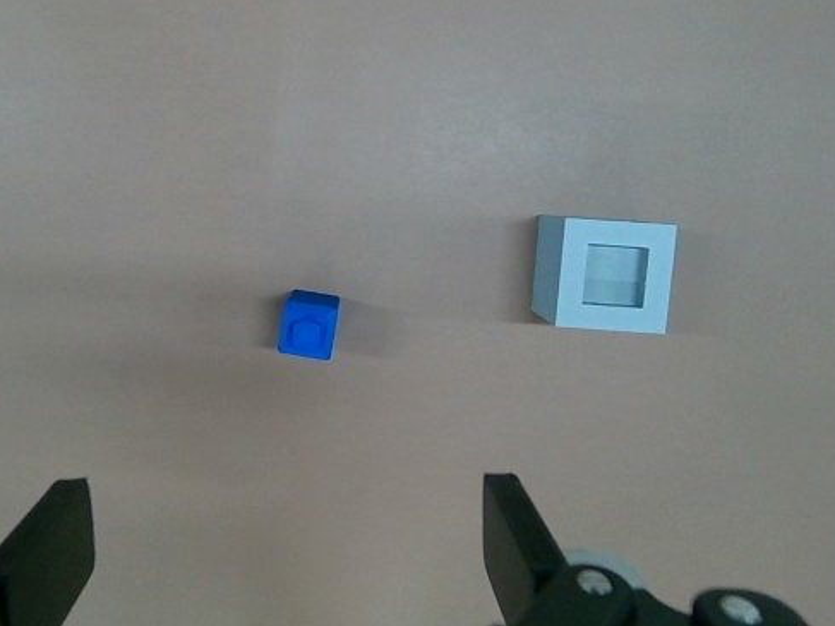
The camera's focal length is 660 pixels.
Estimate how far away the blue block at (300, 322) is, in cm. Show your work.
Physical span ≈ 4.6 cm
Endpoints: (281, 319), (335, 329)
Apparent span = √((335 − 281)² + (329 − 319)²) = 55 px
Distance from the camera = focal length × physical span ÷ apparent span = 660 × 4.6 ÷ 55 = 55.2 cm
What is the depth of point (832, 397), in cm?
61.5
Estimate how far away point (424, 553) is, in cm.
64.2
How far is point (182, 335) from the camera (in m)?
0.636
